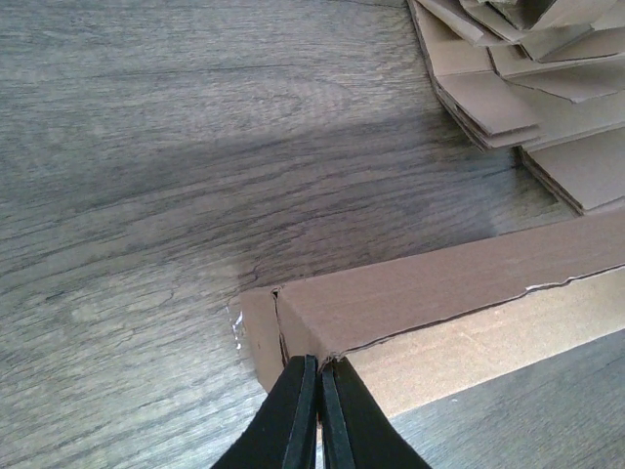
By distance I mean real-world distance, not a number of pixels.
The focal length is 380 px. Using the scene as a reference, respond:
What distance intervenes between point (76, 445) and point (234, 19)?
0.799ft

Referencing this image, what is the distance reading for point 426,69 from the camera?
0.27 meters

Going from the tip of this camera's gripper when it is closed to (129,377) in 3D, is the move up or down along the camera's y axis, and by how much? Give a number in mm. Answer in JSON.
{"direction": "down", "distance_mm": 35}

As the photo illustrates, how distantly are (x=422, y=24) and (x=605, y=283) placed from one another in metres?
0.21

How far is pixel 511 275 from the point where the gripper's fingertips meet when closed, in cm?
8.2

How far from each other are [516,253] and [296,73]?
166 mm

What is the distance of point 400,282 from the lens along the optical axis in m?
0.14

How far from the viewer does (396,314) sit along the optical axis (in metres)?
0.11

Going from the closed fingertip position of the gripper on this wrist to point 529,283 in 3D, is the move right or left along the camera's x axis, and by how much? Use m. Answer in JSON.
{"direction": "right", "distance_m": 0.071}

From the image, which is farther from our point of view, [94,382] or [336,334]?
[94,382]

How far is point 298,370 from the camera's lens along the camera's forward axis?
0.08 metres

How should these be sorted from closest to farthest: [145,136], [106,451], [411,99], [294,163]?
[106,451] < [145,136] < [294,163] < [411,99]

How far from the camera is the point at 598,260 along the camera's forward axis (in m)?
0.14

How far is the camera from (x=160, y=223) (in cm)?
20.2

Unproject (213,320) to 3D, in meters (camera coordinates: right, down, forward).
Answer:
(-0.055, 0.044, 0.204)

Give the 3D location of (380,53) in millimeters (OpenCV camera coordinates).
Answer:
(44, -126, 260)

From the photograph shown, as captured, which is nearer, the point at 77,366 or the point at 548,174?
the point at 77,366

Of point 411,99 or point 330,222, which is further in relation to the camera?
point 411,99

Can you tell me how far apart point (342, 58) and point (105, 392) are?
236 millimetres

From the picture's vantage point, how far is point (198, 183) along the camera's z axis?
21.0 cm

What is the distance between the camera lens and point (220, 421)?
0.652ft

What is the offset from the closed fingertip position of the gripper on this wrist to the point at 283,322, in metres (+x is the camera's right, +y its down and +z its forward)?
(-0.012, -0.006, 0.036)

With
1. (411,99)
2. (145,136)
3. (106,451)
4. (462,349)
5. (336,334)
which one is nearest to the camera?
(336,334)

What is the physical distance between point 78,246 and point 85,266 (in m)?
0.01

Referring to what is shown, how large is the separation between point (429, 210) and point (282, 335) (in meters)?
0.16

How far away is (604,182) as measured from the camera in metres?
0.27

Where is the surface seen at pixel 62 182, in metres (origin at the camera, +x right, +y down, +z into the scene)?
(-0.127, -0.028, 0.189)
